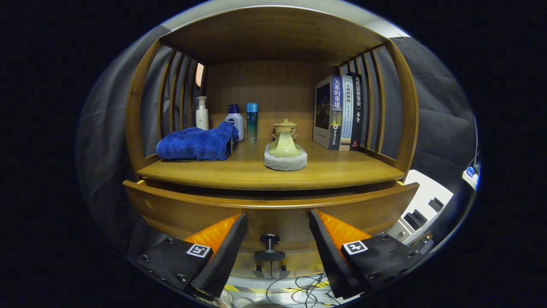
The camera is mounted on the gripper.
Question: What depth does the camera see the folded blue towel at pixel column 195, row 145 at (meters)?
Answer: 0.225 meters

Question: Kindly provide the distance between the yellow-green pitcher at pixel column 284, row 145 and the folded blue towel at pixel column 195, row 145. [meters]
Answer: 0.166 meters

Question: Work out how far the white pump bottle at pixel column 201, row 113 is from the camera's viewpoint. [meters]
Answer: 0.393 meters

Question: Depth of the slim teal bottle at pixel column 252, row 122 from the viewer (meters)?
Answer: 0.430 meters

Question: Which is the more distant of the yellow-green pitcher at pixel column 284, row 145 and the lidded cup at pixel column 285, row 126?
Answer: the lidded cup

